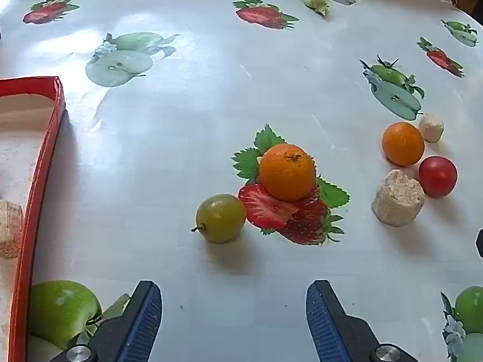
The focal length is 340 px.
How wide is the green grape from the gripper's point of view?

0.028 m

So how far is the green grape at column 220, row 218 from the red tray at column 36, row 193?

0.105 m

